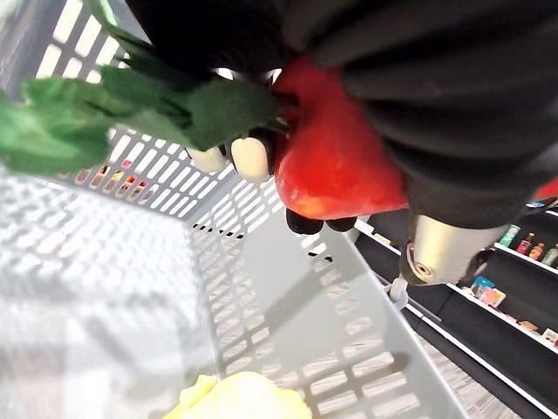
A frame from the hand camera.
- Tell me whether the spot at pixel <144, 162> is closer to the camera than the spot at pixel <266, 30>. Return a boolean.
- false
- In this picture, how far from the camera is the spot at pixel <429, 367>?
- 14.5 cm
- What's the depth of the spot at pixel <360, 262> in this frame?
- 19.2 cm
